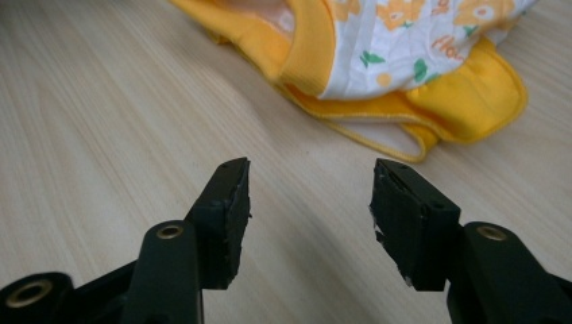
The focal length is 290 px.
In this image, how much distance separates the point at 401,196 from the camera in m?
0.081

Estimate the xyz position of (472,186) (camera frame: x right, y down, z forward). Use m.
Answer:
(0.094, 0.012, 0.145)

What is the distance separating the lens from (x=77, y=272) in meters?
0.138

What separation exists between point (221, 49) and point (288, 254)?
137 mm

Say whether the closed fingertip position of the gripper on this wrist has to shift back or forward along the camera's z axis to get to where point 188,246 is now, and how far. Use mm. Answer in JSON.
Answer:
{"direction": "back", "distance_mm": 48}

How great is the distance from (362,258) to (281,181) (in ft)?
0.176

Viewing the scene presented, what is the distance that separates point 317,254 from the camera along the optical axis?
136 mm

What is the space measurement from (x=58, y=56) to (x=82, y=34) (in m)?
0.023

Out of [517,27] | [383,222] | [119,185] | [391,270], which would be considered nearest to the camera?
[383,222]

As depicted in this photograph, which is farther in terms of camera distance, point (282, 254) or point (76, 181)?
point (76, 181)

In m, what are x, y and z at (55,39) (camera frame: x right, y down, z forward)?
(-0.161, -0.086, 0.204)

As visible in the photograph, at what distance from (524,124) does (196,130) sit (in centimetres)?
18.1

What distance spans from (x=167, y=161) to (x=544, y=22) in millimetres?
251

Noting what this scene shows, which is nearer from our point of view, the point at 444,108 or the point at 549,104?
the point at 444,108

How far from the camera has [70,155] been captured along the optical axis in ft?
0.538

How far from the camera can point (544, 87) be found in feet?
0.551

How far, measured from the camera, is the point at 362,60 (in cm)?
15.1

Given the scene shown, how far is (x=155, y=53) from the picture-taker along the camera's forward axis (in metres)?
0.194

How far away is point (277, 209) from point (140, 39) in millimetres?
154

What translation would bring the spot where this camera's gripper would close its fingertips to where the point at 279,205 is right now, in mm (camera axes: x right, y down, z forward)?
(-11, 13, 34)

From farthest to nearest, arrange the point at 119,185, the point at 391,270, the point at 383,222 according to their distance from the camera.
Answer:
the point at 119,185 → the point at 391,270 → the point at 383,222

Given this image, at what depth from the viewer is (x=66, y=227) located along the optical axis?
147 mm

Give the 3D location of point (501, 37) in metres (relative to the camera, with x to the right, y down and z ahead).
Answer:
(0.124, -0.072, 0.166)

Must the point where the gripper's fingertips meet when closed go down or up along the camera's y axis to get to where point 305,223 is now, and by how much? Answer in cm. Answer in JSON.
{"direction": "down", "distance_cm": 2.1}

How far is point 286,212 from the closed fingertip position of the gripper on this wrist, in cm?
3.7

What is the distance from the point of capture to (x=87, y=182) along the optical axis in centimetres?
15.7

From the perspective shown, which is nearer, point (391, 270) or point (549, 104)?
point (391, 270)
